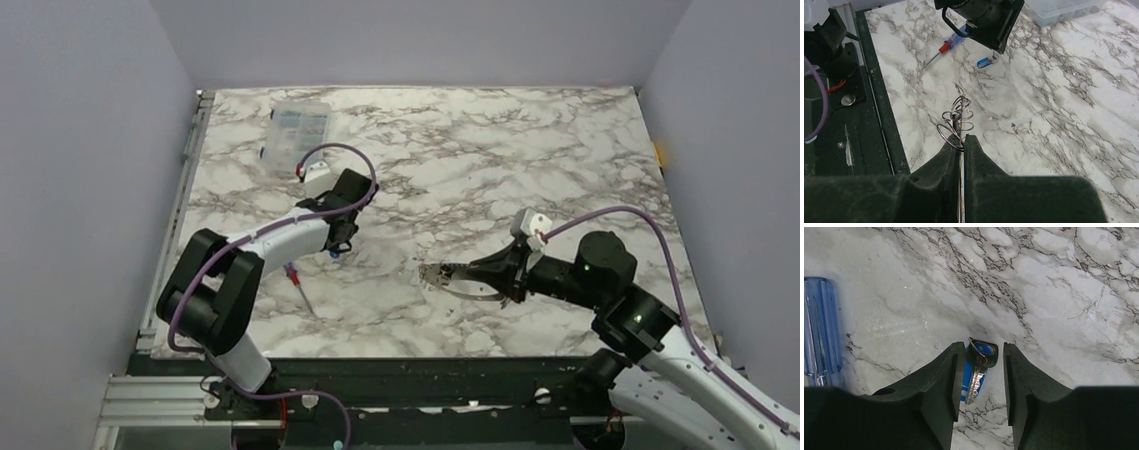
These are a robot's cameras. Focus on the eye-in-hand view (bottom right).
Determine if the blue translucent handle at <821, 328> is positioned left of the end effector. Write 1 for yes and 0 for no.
1
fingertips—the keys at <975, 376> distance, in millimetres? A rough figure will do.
Approx. 34mm.
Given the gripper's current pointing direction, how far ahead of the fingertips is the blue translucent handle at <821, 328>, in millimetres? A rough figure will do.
Approx. 14mm.
